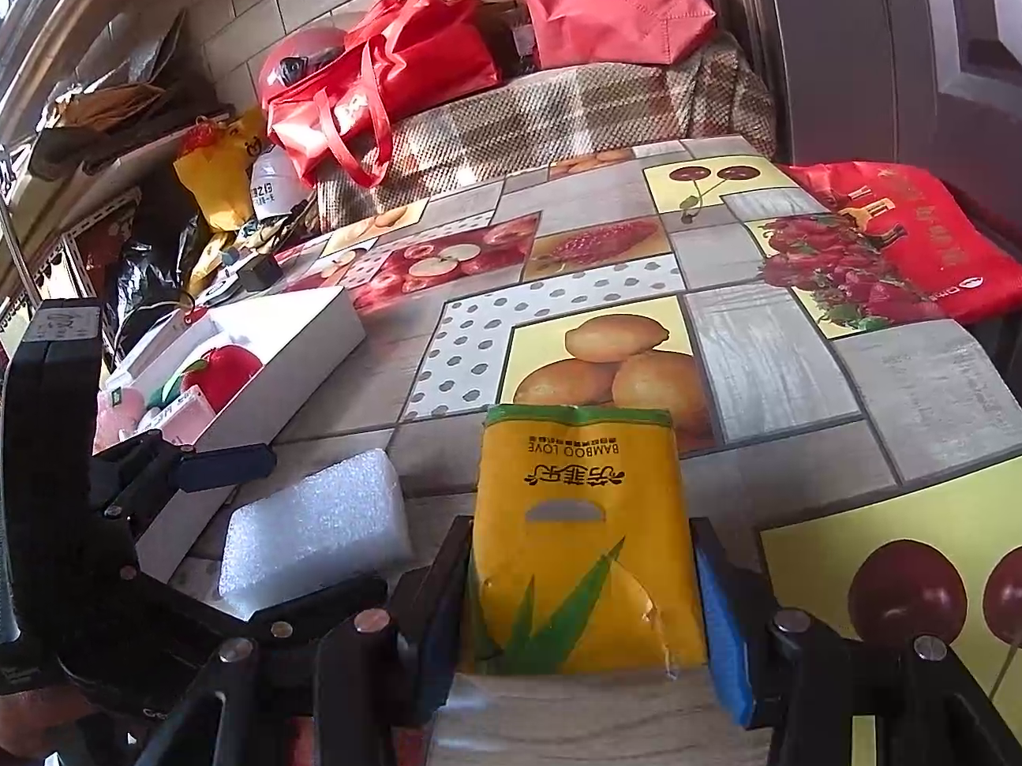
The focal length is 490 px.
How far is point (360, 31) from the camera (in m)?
0.574
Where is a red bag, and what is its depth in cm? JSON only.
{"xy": [414, 53], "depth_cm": 54.2}
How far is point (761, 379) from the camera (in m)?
0.197
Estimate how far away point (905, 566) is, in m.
0.120
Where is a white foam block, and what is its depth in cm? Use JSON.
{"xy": [335, 527], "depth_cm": 16.7}
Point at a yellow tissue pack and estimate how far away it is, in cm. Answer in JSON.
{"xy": [581, 569], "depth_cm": 9.8}
